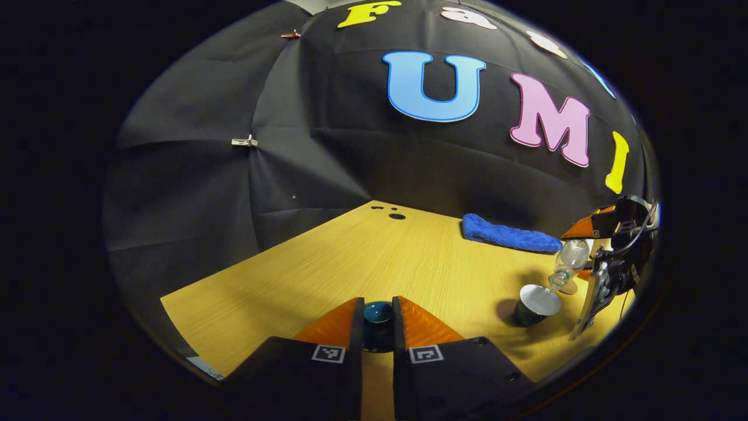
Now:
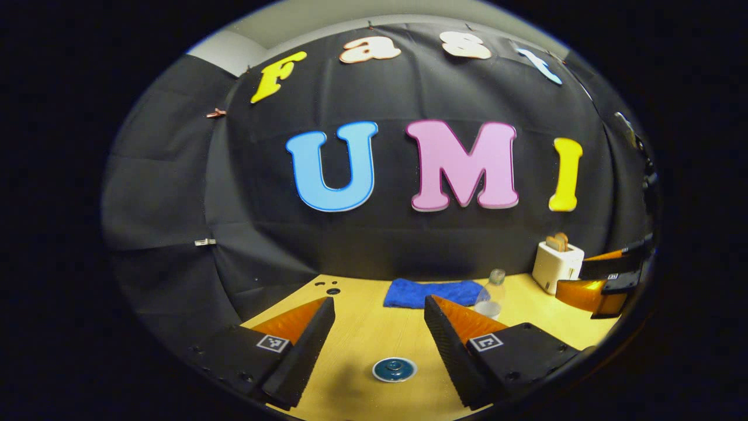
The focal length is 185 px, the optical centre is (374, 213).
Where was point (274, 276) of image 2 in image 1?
[318, 196]
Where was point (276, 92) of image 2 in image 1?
[371, 21]
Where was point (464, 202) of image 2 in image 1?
[552, 148]
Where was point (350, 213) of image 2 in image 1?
[446, 125]
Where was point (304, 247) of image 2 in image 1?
[371, 163]
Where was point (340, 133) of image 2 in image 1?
[448, 59]
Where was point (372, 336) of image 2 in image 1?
[471, 266]
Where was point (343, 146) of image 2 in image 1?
[451, 69]
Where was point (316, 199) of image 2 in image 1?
[410, 106]
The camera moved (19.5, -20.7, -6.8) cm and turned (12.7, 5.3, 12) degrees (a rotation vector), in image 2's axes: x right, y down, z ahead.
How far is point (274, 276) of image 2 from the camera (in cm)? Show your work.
In image 1: (318, 196)
Lens distortion: too large to triangulate
Estimated depth: about 73.7 cm
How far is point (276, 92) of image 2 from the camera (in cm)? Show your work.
In image 1: (371, 21)
Lens distortion: too large to triangulate
Estimated depth: about 57.0 cm
